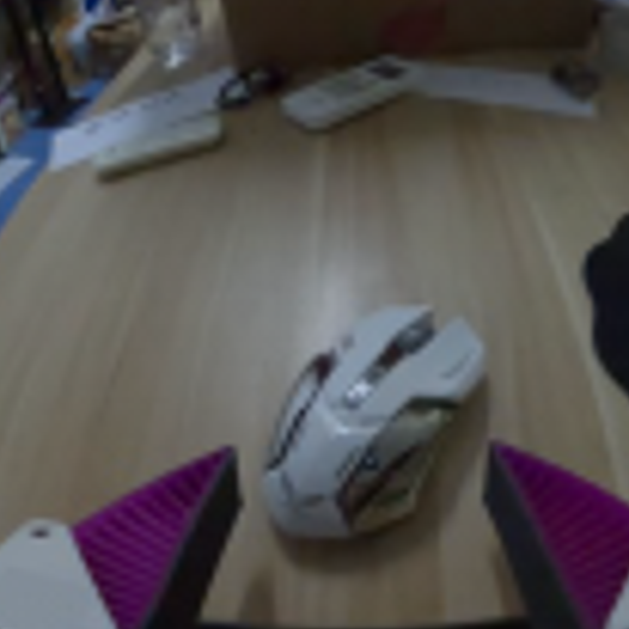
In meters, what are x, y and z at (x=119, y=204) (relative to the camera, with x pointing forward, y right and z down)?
(0.403, -0.158, -0.085)

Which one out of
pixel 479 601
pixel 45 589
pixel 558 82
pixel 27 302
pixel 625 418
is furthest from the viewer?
pixel 558 82

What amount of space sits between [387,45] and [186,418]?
431mm

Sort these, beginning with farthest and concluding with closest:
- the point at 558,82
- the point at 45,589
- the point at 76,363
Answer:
the point at 558,82 > the point at 76,363 > the point at 45,589

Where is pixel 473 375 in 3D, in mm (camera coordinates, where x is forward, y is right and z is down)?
(229, 70, 28)

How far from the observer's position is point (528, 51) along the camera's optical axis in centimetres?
49.9

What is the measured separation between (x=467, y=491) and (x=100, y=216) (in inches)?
13.04

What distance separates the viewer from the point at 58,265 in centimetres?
36.1

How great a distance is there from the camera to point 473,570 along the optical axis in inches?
7.59

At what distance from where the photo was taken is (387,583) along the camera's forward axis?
0.20m

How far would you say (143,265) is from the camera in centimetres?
34.7

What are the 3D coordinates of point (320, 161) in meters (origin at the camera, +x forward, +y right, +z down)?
(0.399, 0.004, -0.117)

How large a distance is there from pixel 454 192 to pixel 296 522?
247 millimetres

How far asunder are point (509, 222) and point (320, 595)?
24.8 centimetres

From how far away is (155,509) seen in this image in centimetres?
12.2

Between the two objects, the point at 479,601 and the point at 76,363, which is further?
the point at 76,363

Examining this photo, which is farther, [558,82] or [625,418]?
[558,82]

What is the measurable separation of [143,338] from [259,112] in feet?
0.87

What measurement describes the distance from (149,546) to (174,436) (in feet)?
0.51

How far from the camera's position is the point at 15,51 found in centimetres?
219.6

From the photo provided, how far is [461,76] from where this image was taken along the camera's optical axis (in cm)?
47.0

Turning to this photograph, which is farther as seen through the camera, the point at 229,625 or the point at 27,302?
the point at 27,302

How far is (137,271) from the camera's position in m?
0.34
